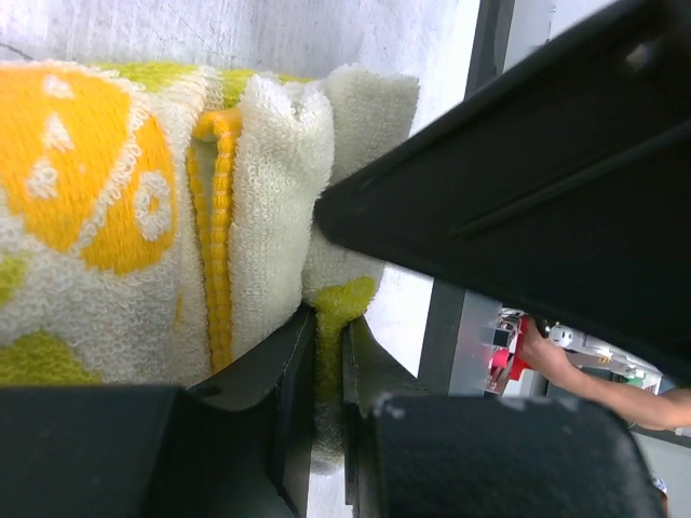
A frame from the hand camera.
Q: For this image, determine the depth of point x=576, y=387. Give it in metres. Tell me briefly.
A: I'd say 0.948 m.
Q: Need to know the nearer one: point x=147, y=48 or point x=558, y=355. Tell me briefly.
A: Point x=147, y=48 is nearer.
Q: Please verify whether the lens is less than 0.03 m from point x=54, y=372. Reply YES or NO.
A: NO.
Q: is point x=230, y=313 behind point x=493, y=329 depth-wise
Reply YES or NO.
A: NO.
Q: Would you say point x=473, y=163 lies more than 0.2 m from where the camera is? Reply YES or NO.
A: NO.
